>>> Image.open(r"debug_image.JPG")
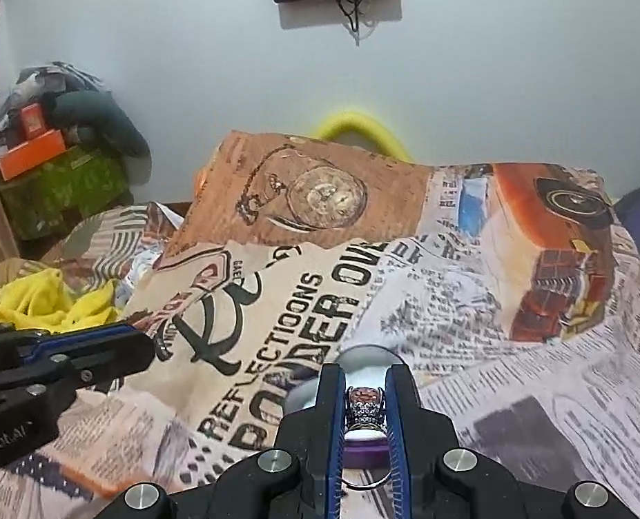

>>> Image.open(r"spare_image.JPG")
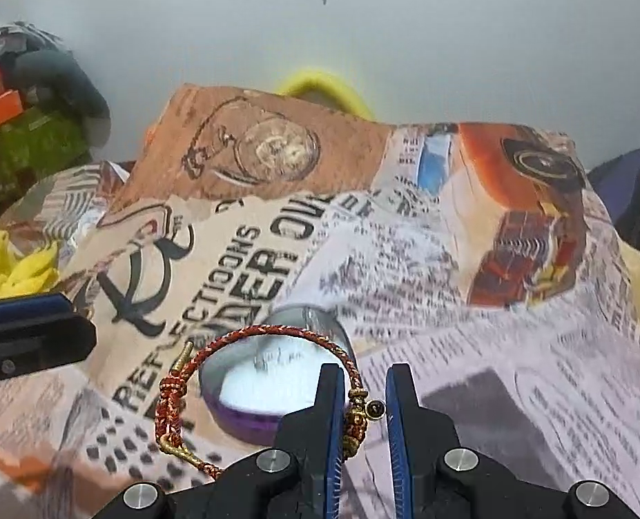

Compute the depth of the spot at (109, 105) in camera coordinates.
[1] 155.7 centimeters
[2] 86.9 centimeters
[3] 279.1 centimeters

[1] 155.7 centimeters

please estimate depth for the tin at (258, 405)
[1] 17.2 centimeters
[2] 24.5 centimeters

[2] 24.5 centimeters

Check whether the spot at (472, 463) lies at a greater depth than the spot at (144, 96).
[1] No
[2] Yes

[1] No

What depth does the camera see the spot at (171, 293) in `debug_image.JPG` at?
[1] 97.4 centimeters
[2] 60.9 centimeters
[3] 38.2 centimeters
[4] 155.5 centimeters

[2] 60.9 centimeters

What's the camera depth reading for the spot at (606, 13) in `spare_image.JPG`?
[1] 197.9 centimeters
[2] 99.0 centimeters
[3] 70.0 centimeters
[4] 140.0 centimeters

[2] 99.0 centimeters

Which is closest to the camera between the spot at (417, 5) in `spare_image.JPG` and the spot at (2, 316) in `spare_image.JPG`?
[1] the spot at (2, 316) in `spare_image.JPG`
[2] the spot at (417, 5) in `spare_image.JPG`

[1] the spot at (2, 316) in `spare_image.JPG`

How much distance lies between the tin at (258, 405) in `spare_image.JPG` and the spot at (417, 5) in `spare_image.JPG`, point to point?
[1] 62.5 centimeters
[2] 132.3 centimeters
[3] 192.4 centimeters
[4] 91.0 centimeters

[2] 132.3 centimeters

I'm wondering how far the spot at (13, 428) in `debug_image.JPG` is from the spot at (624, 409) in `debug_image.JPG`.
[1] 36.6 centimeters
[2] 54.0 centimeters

[1] 36.6 centimeters

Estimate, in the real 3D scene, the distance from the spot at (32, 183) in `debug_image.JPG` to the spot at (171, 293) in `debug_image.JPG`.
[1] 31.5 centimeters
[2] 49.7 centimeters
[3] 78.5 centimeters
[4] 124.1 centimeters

[4] 124.1 centimeters

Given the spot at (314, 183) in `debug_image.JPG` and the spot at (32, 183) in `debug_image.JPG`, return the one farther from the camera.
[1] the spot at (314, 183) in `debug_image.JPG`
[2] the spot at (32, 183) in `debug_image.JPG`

[2] the spot at (32, 183) in `debug_image.JPG`

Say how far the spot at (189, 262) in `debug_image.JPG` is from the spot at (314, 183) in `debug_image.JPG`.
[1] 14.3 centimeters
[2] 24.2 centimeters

[2] 24.2 centimeters

